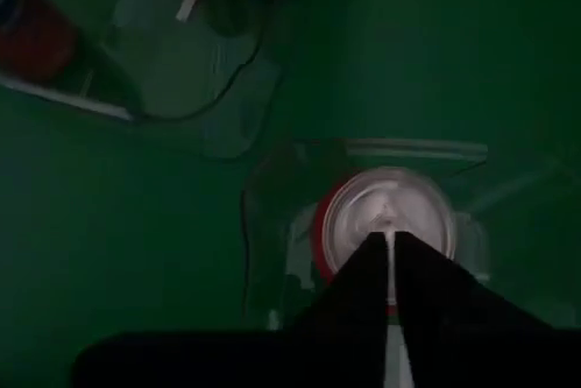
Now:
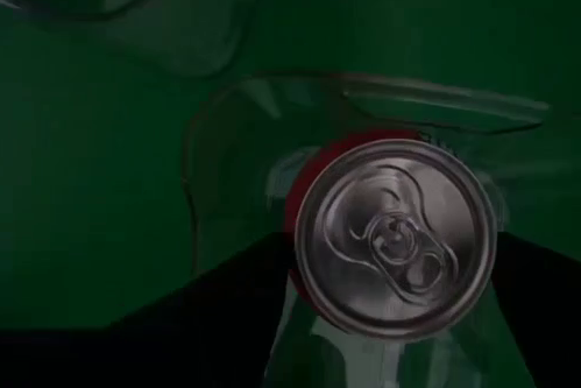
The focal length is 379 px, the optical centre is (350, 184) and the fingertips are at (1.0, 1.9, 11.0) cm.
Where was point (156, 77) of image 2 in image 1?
[201, 161]
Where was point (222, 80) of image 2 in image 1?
[249, 160]
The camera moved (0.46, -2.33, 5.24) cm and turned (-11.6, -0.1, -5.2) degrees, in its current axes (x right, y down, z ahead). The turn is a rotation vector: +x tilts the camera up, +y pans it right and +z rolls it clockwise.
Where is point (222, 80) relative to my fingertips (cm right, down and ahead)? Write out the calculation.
Same point in image 1: (249, 160)
Lens distortion: small
With the camera's turn undone = (249, 160) rotated by (11.6, 0.1, 5.2) degrees = (252, 71)
Shift in x = 252 - 222 = 30 px
Pixels from centre = 252 - 350 = -98 px
Depth = (focal length · move right - pixels from centre · move ahead) / shift = (379 · 0.46 - (-98) · 5.24) / 30 = (174.34 - (-513.52)) / 30 = 687.86 / 30 = 22.9 cm
Right of the camera = (x - centre x) · depth / focal length = (222 - 350) · 22.9 / 379 = -7.7 cm
Down from the camera = (y - centre y) · depth / focal length = (80 - 184) · 22.9 / 379 = -6.3 cm
From the fingertips = (right, down, depth) - fingertips = (-7.7, -6.3, 22.9) - (1.0, 1.9, 11.0) = (-8.7, -8.2, 11.9) cm
Between the fingers? no
